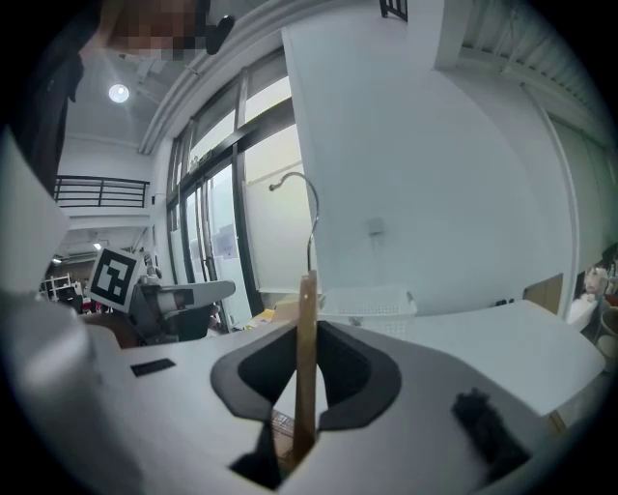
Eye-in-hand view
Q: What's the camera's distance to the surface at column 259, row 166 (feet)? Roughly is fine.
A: 5 ft.
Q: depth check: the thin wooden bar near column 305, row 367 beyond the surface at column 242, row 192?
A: No.
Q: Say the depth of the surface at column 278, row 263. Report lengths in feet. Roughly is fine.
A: 5 ft.
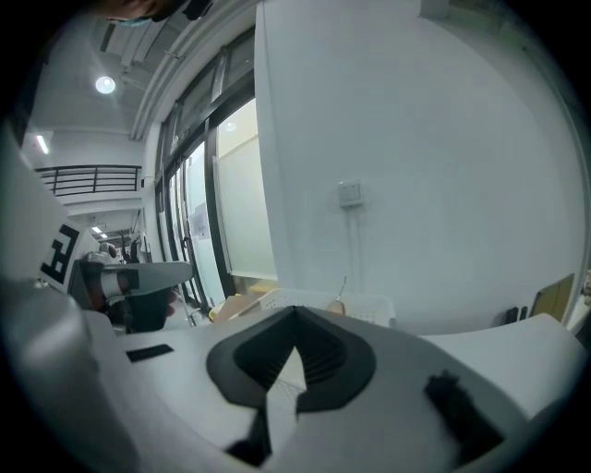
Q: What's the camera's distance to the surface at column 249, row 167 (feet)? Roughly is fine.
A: 4 ft.
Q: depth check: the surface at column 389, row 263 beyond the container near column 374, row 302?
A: Yes.
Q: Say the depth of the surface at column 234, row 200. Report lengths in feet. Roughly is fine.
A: 4 ft.
